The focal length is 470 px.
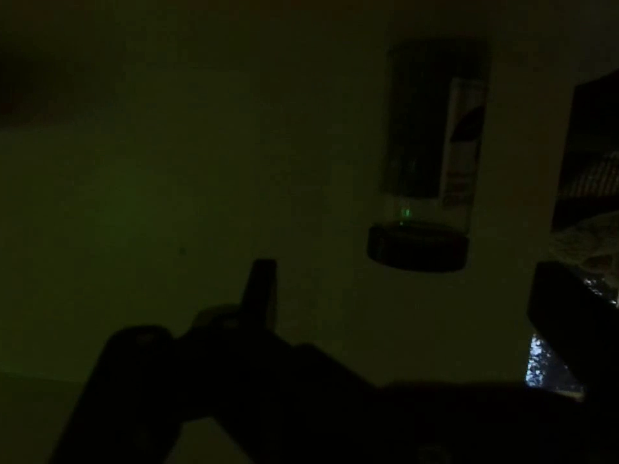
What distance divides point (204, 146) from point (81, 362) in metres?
0.19

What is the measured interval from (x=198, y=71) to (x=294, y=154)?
0.08m

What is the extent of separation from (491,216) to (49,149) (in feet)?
1.00

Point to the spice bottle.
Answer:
(414, 128)

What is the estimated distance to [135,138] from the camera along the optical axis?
0.33 metres

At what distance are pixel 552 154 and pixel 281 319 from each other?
0.21m

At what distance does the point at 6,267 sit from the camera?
357 millimetres

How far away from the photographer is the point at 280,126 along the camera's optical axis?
31.2 cm

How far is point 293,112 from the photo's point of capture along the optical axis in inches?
12.16

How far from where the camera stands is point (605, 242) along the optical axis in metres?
0.85

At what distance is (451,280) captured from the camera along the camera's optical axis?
12.32 inches

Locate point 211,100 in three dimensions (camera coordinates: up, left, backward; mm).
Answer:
(87, 65, -314)

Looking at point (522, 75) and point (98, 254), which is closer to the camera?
point (522, 75)

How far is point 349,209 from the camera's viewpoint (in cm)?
31.5

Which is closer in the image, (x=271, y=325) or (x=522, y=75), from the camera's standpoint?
(x=271, y=325)

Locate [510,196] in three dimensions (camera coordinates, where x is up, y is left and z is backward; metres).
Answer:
(0.023, -0.128, -0.300)

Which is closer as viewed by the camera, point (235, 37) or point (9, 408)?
point (235, 37)

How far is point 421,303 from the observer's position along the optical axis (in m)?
0.32
